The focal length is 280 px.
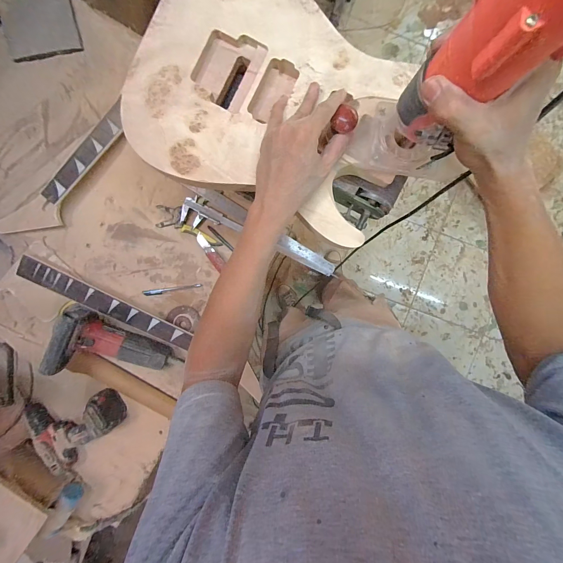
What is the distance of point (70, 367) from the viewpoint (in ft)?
2.163

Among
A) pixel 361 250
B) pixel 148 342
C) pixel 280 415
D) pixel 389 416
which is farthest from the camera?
pixel 361 250

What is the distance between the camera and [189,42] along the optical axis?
34.8 cm

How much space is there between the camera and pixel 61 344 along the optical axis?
0.526 meters

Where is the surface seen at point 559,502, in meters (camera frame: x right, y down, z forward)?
(0.171, 0.136, 0.171)

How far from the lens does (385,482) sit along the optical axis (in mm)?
200

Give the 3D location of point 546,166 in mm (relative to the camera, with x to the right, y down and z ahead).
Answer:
(1224, -529, 1282)

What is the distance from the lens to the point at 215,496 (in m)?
0.222

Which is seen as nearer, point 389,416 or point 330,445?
point 330,445

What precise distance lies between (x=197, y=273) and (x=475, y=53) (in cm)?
60.9

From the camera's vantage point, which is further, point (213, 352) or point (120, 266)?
point (120, 266)

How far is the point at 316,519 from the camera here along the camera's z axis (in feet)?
0.602

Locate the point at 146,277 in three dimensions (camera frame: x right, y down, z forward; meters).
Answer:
(-0.329, -0.010, 0.677)

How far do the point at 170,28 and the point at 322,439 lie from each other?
1.651ft

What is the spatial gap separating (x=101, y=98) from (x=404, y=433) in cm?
85.7

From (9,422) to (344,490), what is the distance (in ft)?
3.025

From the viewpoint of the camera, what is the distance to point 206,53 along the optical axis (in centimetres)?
36.0

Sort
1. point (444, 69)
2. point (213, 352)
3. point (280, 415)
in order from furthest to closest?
1. point (213, 352)
2. point (280, 415)
3. point (444, 69)

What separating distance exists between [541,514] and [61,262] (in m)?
0.878

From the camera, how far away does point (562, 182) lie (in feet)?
4.324

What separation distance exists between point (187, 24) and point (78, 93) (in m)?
0.468

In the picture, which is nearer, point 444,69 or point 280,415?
point 444,69

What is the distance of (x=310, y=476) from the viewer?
0.214m
